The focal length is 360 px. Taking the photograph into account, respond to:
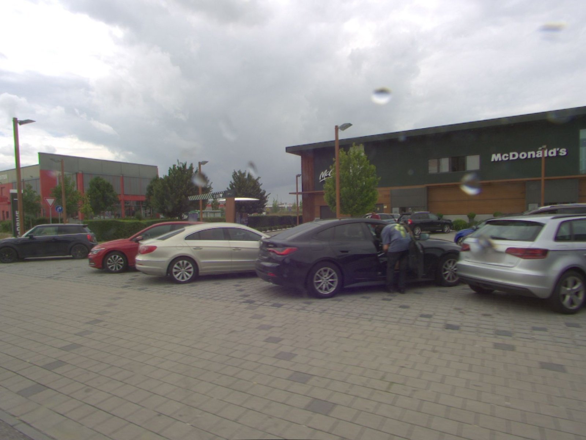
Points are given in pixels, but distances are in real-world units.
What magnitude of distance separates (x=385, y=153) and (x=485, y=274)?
3495 centimetres

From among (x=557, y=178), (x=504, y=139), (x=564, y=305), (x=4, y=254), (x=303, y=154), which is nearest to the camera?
(x=564, y=305)

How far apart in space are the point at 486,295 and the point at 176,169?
103 ft

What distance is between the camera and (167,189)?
1262 inches

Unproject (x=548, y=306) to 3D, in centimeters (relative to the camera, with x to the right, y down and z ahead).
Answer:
(411, 134, 600)

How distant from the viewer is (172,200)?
104 ft

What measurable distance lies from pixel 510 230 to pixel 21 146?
1924 centimetres

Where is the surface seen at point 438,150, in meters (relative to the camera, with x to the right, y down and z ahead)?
(14.52, -6.63, 36.92)

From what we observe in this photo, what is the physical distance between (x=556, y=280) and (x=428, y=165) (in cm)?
3431

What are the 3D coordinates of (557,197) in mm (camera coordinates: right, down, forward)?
(22313, -1816, 31583)

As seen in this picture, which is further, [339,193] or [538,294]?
[339,193]

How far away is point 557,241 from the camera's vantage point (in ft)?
18.4

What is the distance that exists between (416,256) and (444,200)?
108ft

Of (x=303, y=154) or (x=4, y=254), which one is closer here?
(x=4, y=254)

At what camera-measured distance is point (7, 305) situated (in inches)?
255

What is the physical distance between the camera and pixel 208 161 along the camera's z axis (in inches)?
1123

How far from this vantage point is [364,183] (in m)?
18.8

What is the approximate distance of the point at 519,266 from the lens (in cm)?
555

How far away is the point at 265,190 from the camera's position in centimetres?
4188

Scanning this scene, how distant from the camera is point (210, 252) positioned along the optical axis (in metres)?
8.66

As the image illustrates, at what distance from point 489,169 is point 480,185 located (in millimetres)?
1607

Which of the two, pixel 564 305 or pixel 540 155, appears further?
pixel 540 155

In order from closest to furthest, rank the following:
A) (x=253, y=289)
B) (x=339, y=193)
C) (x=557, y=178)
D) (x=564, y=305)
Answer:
(x=564, y=305) < (x=253, y=289) < (x=339, y=193) < (x=557, y=178)
